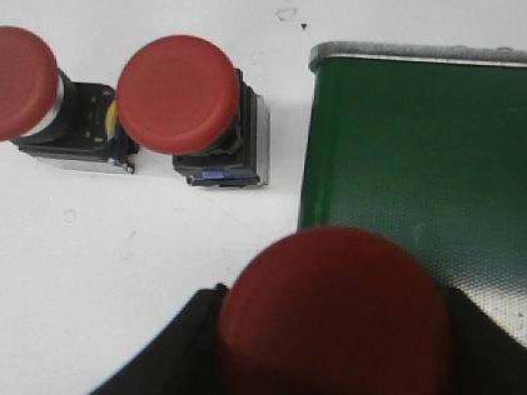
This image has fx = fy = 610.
A laser rangefinder at the camera fires one pulse that strikes both the red button at 178,94 and the red-capped push button at 334,325. Does the reflection off the red button at 178,94 come back earlier?
no
Sorting objects by depth in ascending order, with depth measured from the camera, which comes last, the red-capped push button at 334,325 or the red button at 178,94?
the red button
Relative to the red button at 178,94, is the camera's pointing error a leftward one?
no
Moving the center of a region of interest from the red button at 178,94 over to the red-capped push button at 334,325, is the horizontal move to the right or left?
right
